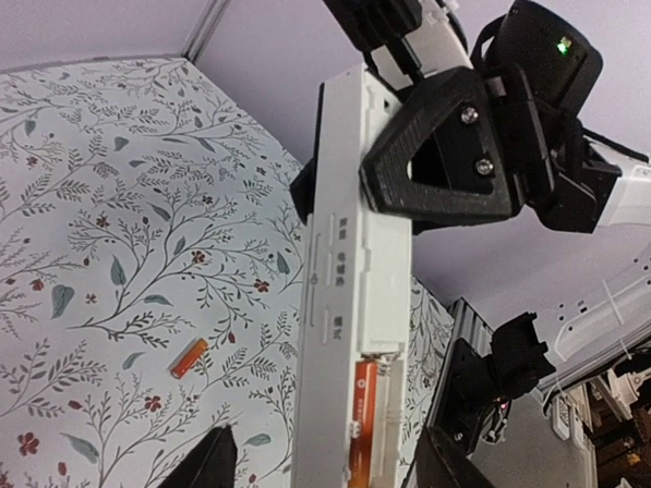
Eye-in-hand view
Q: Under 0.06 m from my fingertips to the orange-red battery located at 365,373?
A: yes
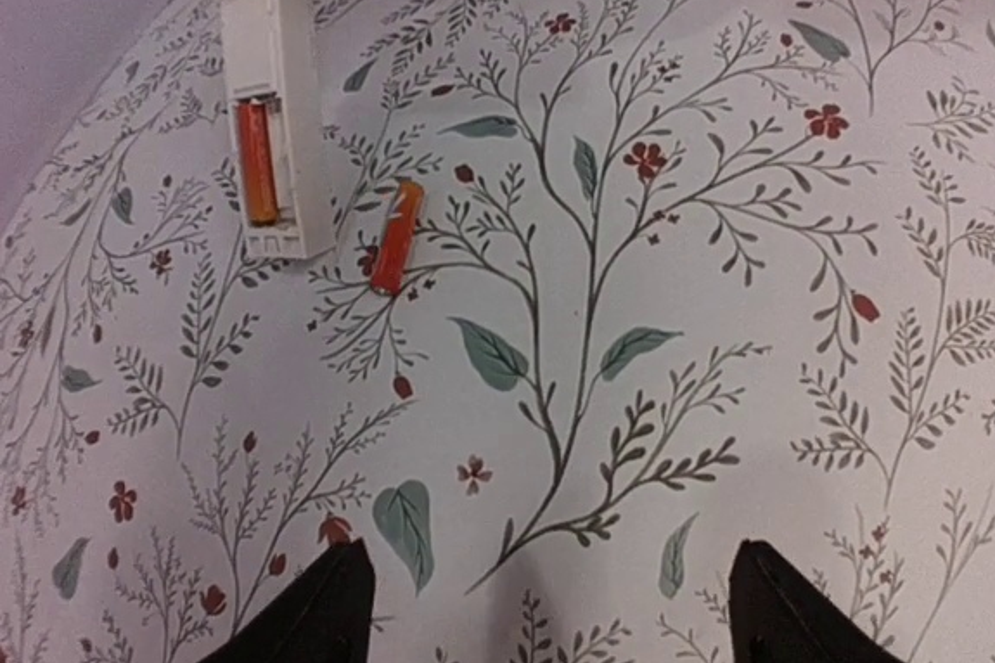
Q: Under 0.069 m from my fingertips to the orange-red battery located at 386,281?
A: no
